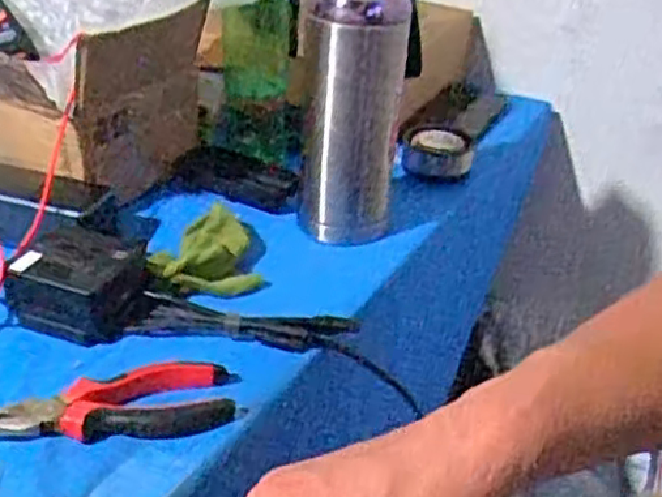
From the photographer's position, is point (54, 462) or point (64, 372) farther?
point (64, 372)

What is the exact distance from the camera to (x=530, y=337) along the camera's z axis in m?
1.079

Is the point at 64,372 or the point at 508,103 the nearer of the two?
the point at 64,372

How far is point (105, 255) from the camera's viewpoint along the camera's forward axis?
2.038ft

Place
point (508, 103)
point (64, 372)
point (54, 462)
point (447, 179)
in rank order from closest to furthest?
point (54, 462) < point (64, 372) < point (447, 179) < point (508, 103)

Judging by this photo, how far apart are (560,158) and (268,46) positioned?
13.34 inches

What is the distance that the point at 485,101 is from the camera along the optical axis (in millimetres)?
1053

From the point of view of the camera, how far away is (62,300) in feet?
1.980

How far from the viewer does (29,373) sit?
0.580 m

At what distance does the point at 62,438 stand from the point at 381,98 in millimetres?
362

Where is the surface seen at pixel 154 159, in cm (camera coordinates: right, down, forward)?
(-15.8, -7.7, 78.8)

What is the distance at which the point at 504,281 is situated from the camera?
101.9 cm

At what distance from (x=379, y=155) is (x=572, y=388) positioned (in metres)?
0.416

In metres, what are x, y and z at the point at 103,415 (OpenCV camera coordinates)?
(-0.138, 0.102, 0.520)

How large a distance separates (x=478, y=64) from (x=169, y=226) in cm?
48.1

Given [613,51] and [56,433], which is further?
[613,51]

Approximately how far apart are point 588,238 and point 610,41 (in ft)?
0.739

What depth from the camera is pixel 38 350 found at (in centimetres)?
59.6

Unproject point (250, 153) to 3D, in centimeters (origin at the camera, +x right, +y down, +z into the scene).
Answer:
(-7.7, -8.7, 83.4)

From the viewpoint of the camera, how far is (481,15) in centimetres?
104.6

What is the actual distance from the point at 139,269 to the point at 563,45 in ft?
2.093

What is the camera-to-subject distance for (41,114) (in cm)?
70.6

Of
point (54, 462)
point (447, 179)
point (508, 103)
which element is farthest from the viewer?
point (508, 103)
